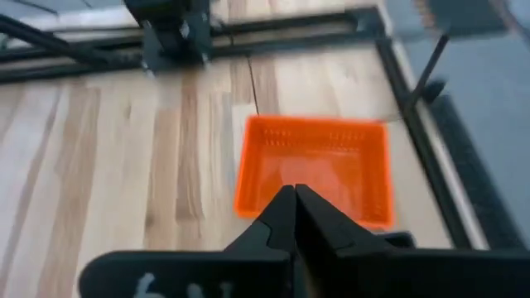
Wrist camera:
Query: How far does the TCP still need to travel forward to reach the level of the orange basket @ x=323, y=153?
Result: roughly 24.1 centimeters
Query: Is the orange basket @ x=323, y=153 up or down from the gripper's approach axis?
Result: down
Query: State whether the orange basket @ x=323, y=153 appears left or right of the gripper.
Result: right
